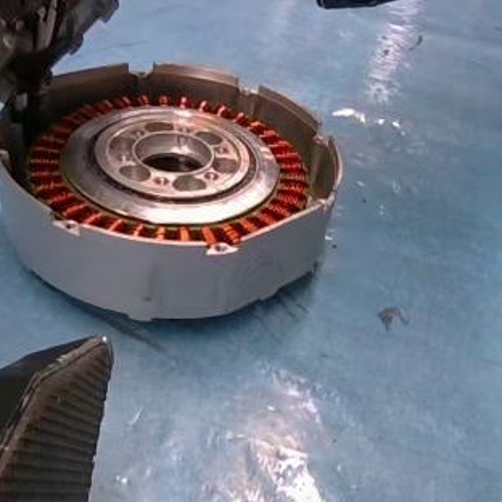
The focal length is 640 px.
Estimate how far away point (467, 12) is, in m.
0.401
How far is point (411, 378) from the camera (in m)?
0.162
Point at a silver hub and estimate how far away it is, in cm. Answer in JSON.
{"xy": [153, 164], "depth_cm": 18.1}
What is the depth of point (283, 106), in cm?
19.7
